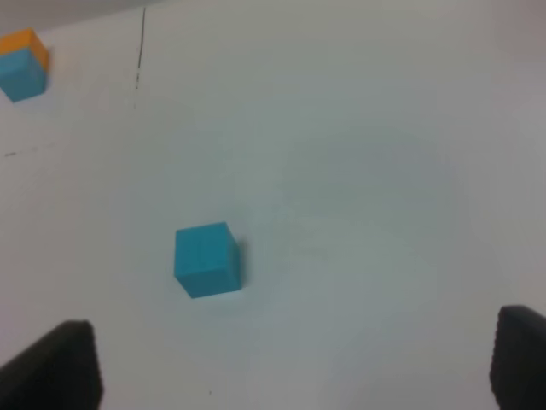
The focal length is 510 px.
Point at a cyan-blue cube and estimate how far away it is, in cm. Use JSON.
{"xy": [207, 258], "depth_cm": 39.1}
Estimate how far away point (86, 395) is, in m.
0.11
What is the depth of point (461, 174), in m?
0.45
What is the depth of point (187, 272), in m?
0.39
